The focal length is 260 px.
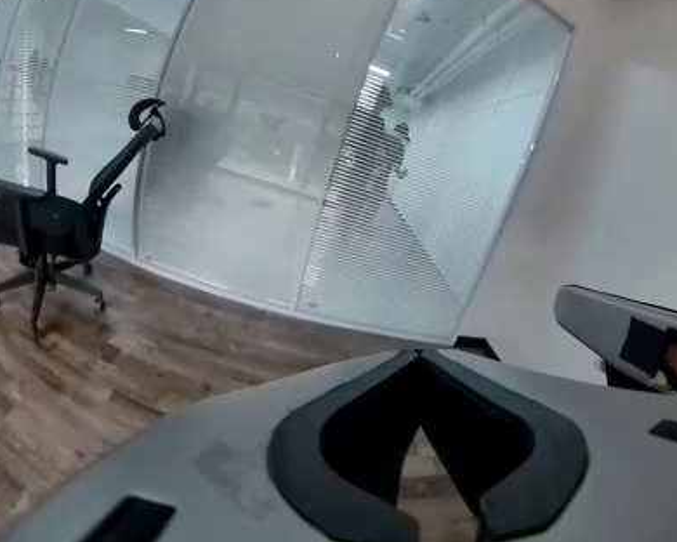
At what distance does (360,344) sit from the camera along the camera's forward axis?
1.638 metres

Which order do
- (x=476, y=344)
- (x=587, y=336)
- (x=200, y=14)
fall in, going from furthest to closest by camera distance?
(x=476, y=344) > (x=200, y=14) > (x=587, y=336)

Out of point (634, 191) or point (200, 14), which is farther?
point (200, 14)

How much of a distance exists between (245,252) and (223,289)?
1.007ft

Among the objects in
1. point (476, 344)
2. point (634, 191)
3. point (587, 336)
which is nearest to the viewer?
point (587, 336)

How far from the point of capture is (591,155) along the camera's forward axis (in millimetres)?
976

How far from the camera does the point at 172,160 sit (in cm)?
137.6

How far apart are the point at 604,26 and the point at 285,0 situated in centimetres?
211.7

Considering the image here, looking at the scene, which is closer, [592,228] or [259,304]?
[592,228]

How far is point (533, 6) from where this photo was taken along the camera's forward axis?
2.541 feet

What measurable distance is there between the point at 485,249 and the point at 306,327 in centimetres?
122.9

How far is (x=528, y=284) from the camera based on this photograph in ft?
4.720

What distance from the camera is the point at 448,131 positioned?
3.934 feet

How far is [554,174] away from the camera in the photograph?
46.90 inches

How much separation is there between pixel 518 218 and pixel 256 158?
158.3cm

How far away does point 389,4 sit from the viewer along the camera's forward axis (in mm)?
925

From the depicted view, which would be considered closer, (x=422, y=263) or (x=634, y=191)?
(x=634, y=191)

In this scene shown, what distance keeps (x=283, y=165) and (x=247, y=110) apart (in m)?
0.356

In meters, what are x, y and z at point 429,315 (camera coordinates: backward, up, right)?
(-1.712, -0.315, 0.600)

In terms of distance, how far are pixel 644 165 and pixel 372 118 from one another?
4.792 ft

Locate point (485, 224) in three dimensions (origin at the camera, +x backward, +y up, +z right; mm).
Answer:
(-1418, 266, 891)

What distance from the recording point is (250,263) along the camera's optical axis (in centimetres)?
160.7

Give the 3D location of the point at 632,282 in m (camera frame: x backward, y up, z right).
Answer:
(-0.729, -0.124, 1.295)
